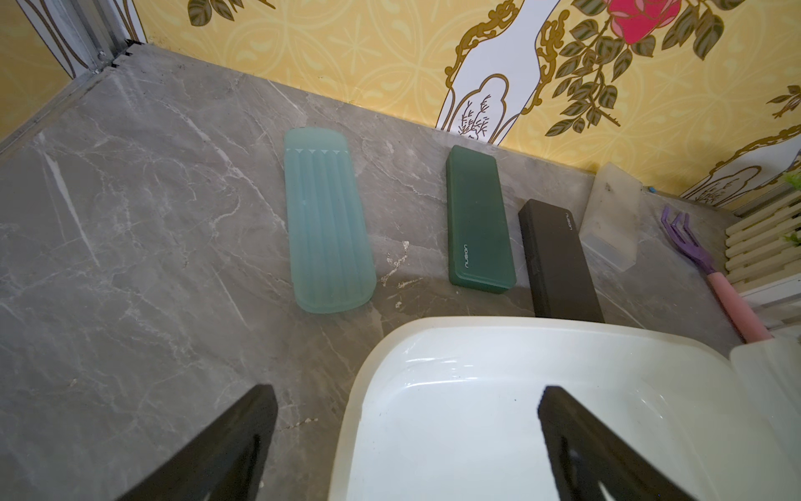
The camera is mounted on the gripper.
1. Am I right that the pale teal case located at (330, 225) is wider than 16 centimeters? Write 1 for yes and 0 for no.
0
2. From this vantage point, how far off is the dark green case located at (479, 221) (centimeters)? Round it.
Roughly 33 centimeters.
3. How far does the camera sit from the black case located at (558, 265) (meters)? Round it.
Roughly 0.33 meters.
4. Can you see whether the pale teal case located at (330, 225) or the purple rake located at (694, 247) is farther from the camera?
The purple rake.
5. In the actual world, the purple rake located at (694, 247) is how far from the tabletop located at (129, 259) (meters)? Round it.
Roughly 0.75 meters.
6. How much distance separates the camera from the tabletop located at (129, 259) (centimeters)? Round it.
Roughly 23 centimeters.
